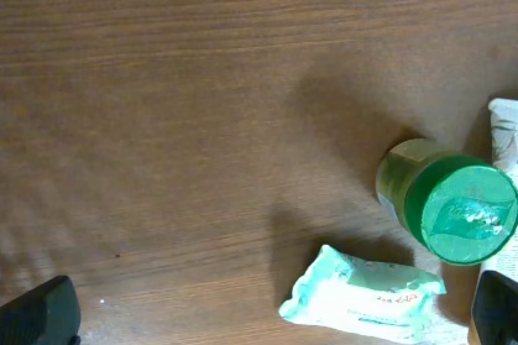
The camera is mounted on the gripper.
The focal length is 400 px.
Always grabbing the rightmost remaining item in view, which of the green packet at (365, 297) or the green-lidded jar gets picked second? -> the green packet
Measuring x from the photo's centre, increasing to the right, is the green-lidded jar's horizontal error negative or positive? -> positive
